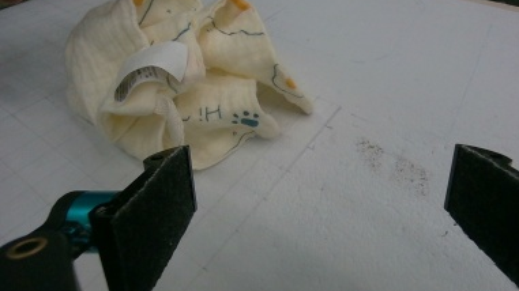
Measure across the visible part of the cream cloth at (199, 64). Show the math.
Real span ≈ 12.3 cm
Endpoints: (87, 118), (266, 33)
Span in pixels = √((266 − 87)² + (118 − 33)²) = 198 px
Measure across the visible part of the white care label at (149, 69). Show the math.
Real span ≈ 3.9 cm
Endpoints: (117, 78), (187, 60)
Span in pixels = √((187 − 117)² + (78 − 60)²) = 72 px
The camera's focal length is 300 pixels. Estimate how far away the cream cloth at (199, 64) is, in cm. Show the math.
Distance = focal length × real span ÷ span in pixels = 300 × 12.3 ÷ 198 = 18.6 cm
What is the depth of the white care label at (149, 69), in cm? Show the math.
Distance = focal length × real span ÷ span in pixels = 300 × 3.9 ÷ 72 = 16.2 cm
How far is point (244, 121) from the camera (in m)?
0.179
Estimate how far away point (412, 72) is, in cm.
25.1
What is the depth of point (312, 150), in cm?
19.3
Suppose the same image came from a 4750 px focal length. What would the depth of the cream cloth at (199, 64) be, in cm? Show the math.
Distance = focal length × real span ÷ span in pixels = 4750 × 12.3 ÷ 198 = 295.1 cm
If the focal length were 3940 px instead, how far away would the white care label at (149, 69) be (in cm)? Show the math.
Distance = focal length × real span ÷ span in pixels = 3940 × 3.9 ÷ 72 = 213.4 cm
